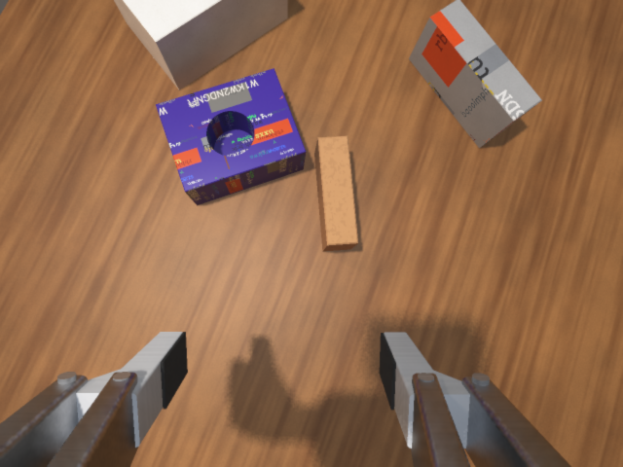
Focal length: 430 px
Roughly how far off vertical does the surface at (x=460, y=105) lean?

About 0°.

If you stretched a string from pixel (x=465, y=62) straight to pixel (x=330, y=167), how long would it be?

About 4 inches.

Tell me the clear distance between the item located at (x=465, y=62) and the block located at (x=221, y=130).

About 4 inches.

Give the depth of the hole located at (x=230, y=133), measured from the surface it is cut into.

About 1 inch.

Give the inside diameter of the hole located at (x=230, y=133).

About 1 inch.

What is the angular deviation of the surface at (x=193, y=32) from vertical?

About 0°.

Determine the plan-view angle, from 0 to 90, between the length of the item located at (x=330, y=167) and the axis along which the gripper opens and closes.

About 85°.

